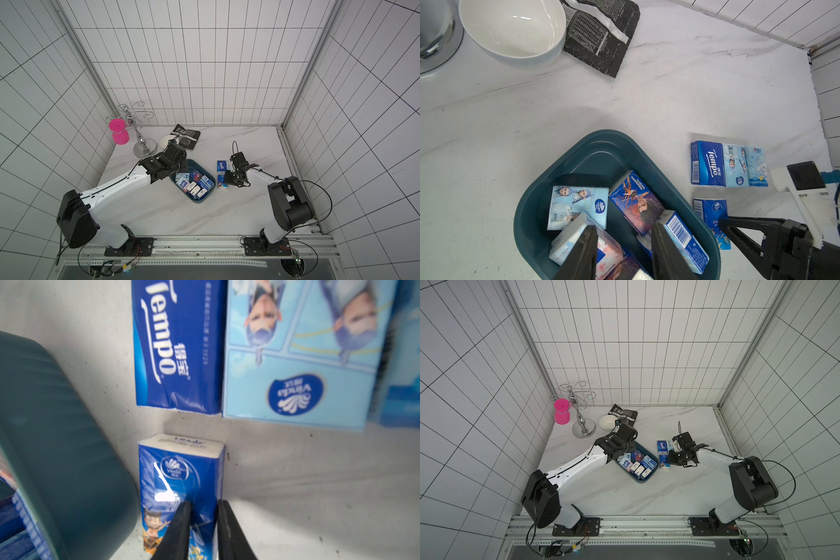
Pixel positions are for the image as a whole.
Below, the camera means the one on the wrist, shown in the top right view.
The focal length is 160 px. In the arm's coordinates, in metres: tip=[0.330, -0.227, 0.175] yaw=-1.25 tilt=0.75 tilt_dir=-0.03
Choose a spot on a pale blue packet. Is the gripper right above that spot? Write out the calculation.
Pale blue packet: pixel (578, 206)
Going straight down, the gripper lands at: (591, 202)
Offset right in the image ≈ -0.016 m
Offset up in the image ≈ -0.004 m
Image right, in the arm's axes = (cos(yaw), sin(yaw)) = (cos(-1.25), sin(-1.25)) = (0.315, -0.949)
Image up, in the arm's axes = (-sin(yaw), cos(yaw)) = (0.949, 0.315)
Move = offset right × image right + offset up × image up = -0.016 × (0.315, -0.949) + (-0.004) × (0.949, 0.315) = (-0.009, 0.014) m
Goal = tip + move = (0.330, -0.227) + (-0.009, 0.014) = (0.321, -0.213) m
Length of the move = √((-0.009)² + 0.014²) = 0.017 m
Lined up (within 0.02 m)? 0.017 < 0.02, so yes
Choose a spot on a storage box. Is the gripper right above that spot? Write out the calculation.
Storage box: pixel (600, 154)
Going straight down, the gripper lands at: (591, 202)
Offset right in the image ≈ 0.017 m
Offset up in the image ≈ 0.064 m
Image right, in the arm's axes = (cos(yaw), sin(yaw)) = (cos(-1.25), sin(-1.25)) = (0.315, -0.949)
Image up, in the arm's axes = (-sin(yaw), cos(yaw)) = (0.949, 0.315)
Move = offset right × image right + offset up × image up = 0.017 × (0.315, -0.949) + 0.064 × (0.949, 0.315) = (0.066, 0.004) m
Goal = tip + move = (0.330, -0.227) + (0.066, 0.004) = (0.396, -0.223) m
Length of the move = √(0.066² + 0.004²) = 0.066 m
Lined up (within 0.02 m)? 0.066 ≥ 0.02, so no
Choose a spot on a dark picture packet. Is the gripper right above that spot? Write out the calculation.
Dark picture packet: pixel (635, 206)
Going straight down, the gripper lands at: (591, 202)
Offset right in the image ≈ 0.062 m
Offset up in the image ≈ -0.007 m
Image right, in the arm's axes = (cos(yaw), sin(yaw)) = (cos(-1.25), sin(-1.25)) = (0.315, -0.949)
Image up, in the arm's axes = (-sin(yaw), cos(yaw)) = (0.949, 0.315)
Move = offset right × image right + offset up × image up = 0.062 × (0.315, -0.949) + (-0.007) × (0.949, 0.315) = (0.013, -0.061) m
Goal = tip + move = (0.330, -0.227) + (0.013, -0.061) = (0.343, -0.288) m
Length of the move = √(0.013² + (-0.061)²) = 0.062 m
Lined up (within 0.02 m)? 0.062 ≥ 0.02, so no
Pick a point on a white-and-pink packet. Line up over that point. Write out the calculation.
White-and-pink packet: pixel (605, 246)
Going straight down, the gripper lands at: (591, 202)
Offset right in the image ≈ 0.017 m
Offset up in the image ≈ -0.045 m
Image right, in the arm's axes = (cos(yaw), sin(yaw)) = (cos(-1.25), sin(-1.25)) = (0.315, -0.949)
Image up, in the arm's axes = (-sin(yaw), cos(yaw)) = (0.949, 0.315)
Move = offset right × image right + offset up × image up = 0.017 × (0.315, -0.949) + (-0.045) × (0.949, 0.315) = (-0.037, -0.030) m
Goal = tip + move = (0.330, -0.227) + (-0.037, -0.030) = (0.293, -0.257) m
Length of the move = √((-0.037)² + (-0.030)²) = 0.048 m
Lined up already (within 0.02 m)? 0.048 ≥ 0.02, so no
